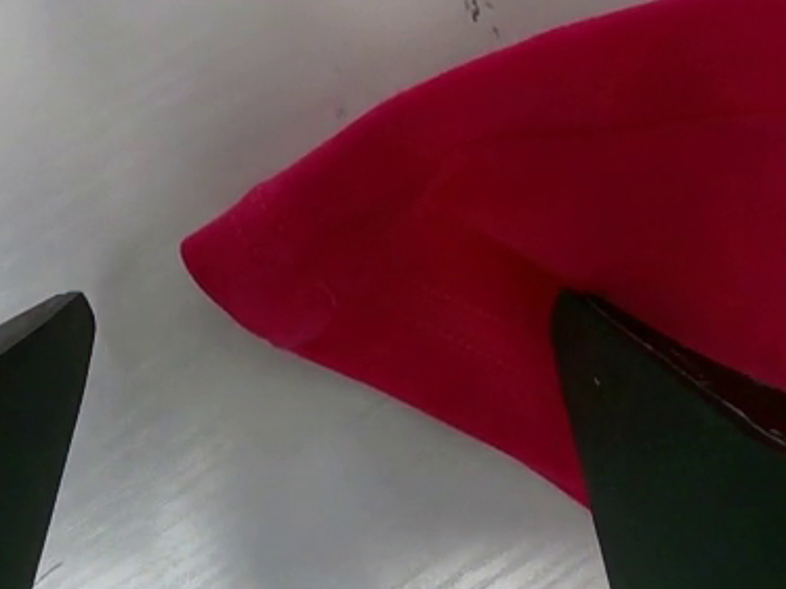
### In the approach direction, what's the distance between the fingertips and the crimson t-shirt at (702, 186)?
1.5cm

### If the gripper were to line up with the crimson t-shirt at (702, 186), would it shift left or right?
right

